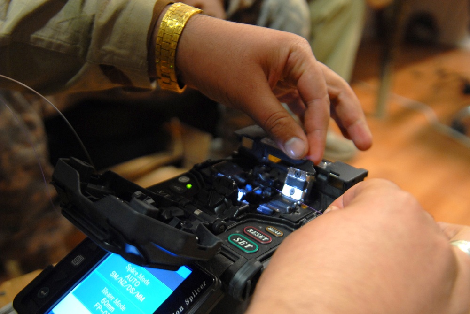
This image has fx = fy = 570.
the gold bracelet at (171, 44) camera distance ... 396 mm.
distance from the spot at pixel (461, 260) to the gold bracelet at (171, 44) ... 233 mm.
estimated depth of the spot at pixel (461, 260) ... 315 mm.
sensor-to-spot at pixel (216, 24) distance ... 399 mm.
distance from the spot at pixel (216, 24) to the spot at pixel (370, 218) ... 182 mm.
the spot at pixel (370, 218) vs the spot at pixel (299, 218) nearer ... The spot at pixel (370, 218).
